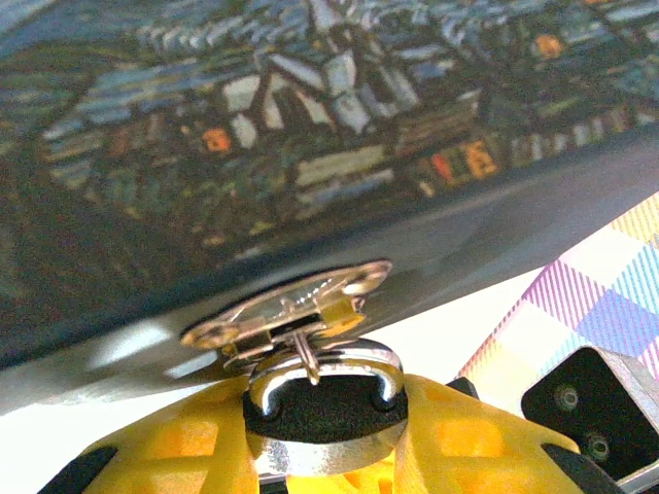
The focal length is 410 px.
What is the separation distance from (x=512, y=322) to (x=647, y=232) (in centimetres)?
25.2

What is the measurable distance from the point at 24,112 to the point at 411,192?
4.9 centimetres

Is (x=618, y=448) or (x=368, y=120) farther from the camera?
(x=618, y=448)

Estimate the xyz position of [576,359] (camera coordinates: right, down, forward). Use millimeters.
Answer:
(90, 40, 142)

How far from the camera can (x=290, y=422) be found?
7.5cm

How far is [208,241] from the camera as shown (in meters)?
0.048

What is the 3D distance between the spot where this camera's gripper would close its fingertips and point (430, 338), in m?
0.442

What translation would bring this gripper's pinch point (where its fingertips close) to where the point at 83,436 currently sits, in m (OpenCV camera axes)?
(-0.147, 0.080, 0.150)

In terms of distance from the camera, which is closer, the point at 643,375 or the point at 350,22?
the point at 350,22

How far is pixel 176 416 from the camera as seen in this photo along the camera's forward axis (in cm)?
7.2

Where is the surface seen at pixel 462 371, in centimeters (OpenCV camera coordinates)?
(24.8, 21.8, 71.6)

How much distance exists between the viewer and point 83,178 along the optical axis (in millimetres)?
49

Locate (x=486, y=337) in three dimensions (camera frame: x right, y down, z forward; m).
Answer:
(0.261, 0.142, 0.644)

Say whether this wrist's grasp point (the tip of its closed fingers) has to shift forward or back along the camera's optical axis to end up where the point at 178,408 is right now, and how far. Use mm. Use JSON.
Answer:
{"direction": "back", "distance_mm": 18}

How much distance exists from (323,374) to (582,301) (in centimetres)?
72.2

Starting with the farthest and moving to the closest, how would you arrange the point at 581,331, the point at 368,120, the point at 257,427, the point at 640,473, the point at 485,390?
the point at 485,390
the point at 581,331
the point at 640,473
the point at 257,427
the point at 368,120

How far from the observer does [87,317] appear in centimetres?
4.7

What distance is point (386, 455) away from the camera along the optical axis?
0.080 m

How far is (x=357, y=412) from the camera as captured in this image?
0.076 meters

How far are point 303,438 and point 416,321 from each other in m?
0.400

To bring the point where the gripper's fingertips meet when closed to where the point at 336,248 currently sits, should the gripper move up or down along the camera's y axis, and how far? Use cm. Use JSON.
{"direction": "up", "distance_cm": 3.5}

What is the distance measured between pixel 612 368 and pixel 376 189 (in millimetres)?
128

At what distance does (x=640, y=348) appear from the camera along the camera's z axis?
595 mm

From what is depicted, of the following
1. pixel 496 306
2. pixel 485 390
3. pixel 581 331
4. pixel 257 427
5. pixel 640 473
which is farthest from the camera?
pixel 485 390

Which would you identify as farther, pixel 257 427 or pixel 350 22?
pixel 257 427

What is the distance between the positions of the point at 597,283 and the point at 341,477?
2.281 feet

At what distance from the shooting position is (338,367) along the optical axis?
0.244 ft
